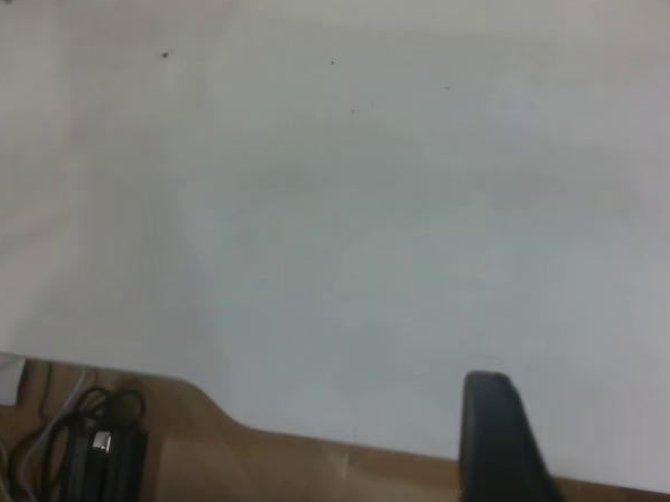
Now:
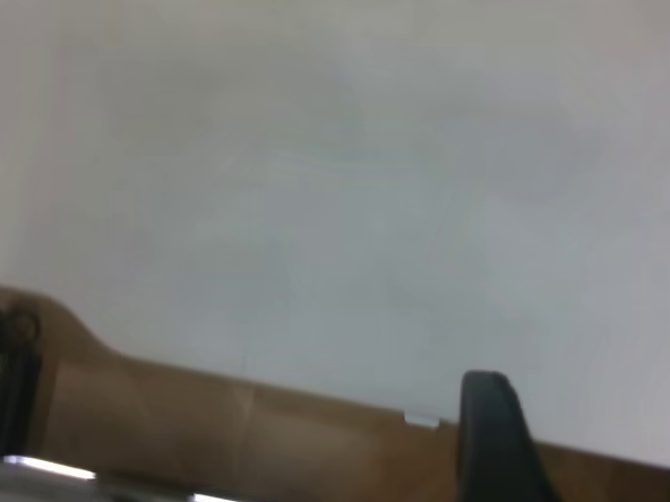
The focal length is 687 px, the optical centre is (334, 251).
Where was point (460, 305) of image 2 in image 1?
[552, 364]
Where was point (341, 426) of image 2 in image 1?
[438, 487]
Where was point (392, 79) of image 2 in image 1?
[467, 162]
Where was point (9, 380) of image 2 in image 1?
[119, 456]
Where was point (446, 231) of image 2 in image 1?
[531, 295]
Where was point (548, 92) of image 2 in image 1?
[614, 159]
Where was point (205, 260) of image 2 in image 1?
[314, 338]
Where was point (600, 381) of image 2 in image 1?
out of view
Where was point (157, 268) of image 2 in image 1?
[273, 348]
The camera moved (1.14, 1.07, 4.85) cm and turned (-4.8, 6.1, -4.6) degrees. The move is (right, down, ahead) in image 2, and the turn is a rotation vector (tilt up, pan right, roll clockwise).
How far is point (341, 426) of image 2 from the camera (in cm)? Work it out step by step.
Match in image 1: (438, 487)
Lens distortion: small
Corrected for the turn = (438, 487) rotated by (4.8, -6.1, 4.6) degrees = (346, 427)
Parallax in x = 346 - 341 = 5 px, too small to triangulate
Estimated depth ~ 142.1 cm
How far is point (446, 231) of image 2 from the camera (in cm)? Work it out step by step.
Match in image 1: (531, 295)
Lens distortion: small
Corrected for the turn = (531, 295) rotated by (4.8, -6.1, 4.6) degrees = (452, 249)
Parallax in y = 249 - 231 = 18 px
Pixels from centre = 249 - 251 = -2 px
Depth = (focal length * move down - pixels from centre * move ahead) / parallax = (687 * 1.07 - (-2) * 4.85) / 18 = (735.09 - (-9.7)) / 18 = 744.79 / 18 = 41.4 cm
